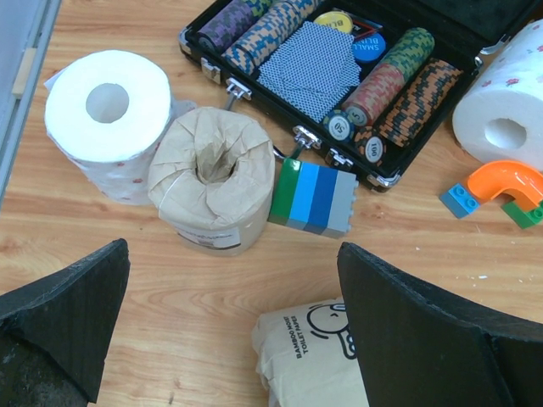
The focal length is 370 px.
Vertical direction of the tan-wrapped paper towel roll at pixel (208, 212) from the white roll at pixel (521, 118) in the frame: down
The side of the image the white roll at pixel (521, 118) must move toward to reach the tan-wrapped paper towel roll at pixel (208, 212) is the left.
